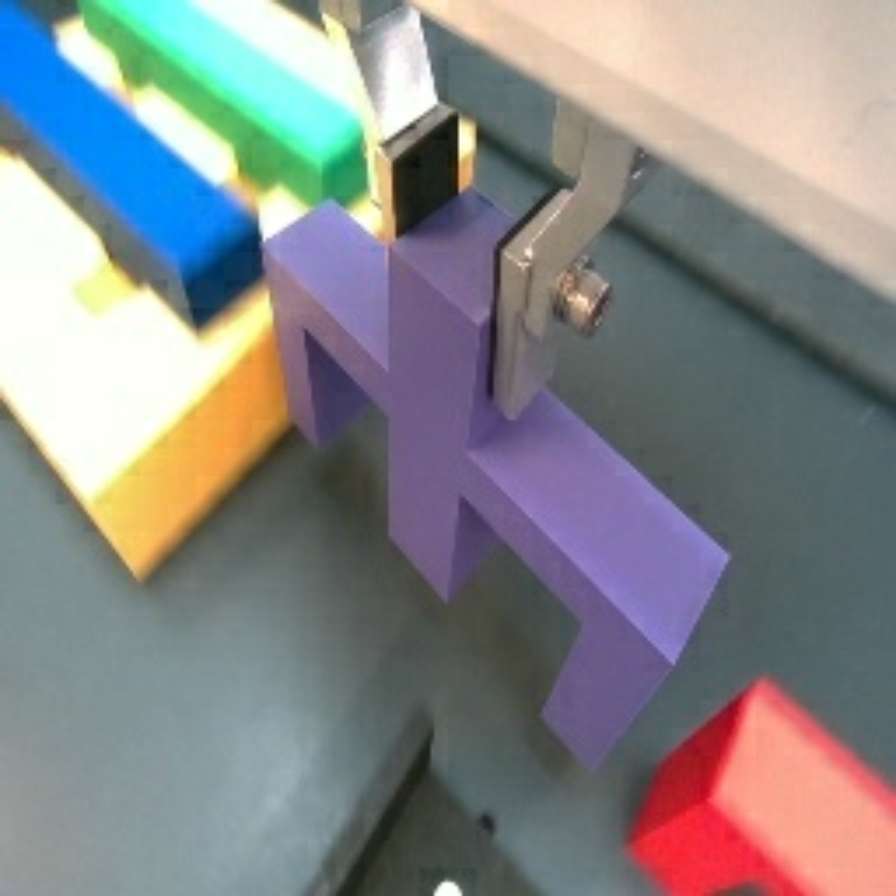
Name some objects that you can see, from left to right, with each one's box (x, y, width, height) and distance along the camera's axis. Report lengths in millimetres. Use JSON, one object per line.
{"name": "blue block", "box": [0, 0, 262, 326], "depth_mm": 210}
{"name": "green block", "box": [80, 0, 288, 203], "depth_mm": 245}
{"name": "red block", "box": [630, 679, 266, 217], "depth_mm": 142}

